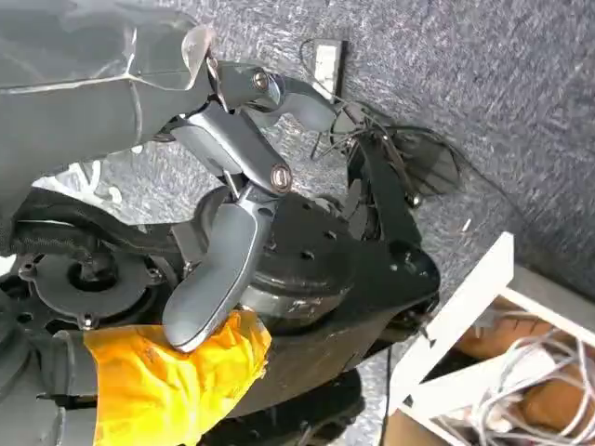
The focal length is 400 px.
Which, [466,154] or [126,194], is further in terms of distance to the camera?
[126,194]

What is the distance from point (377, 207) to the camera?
1.486ft

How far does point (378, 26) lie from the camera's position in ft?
2.143

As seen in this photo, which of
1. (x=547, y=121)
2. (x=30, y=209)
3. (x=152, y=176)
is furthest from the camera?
(x=152, y=176)

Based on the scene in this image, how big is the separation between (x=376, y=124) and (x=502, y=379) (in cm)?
46.9

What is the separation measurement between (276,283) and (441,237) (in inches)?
22.88

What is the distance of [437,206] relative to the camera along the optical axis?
72.1 cm

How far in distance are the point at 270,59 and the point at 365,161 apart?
1.072 feet

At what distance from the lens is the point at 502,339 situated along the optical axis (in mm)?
707

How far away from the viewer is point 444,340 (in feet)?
2.229

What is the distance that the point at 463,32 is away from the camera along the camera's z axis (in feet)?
1.983

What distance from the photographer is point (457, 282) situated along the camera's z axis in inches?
29.86

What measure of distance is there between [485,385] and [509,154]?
1.234 ft

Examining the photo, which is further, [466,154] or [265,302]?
[466,154]

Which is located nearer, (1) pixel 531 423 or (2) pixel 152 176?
(1) pixel 531 423

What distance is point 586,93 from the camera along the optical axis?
0.569 m

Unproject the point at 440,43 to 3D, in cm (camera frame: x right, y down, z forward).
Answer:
(21.7, -27.6, 62.4)

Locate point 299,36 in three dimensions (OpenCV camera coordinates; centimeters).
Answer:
(0.3, -33.5, 71.7)

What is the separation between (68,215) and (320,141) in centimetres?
60.9

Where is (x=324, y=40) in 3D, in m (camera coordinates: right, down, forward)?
(0.045, -0.313, 0.685)

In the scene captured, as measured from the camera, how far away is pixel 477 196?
68.4cm

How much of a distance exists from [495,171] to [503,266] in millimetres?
151

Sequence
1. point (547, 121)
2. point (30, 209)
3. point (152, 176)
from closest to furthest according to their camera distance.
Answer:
point (30, 209), point (547, 121), point (152, 176)
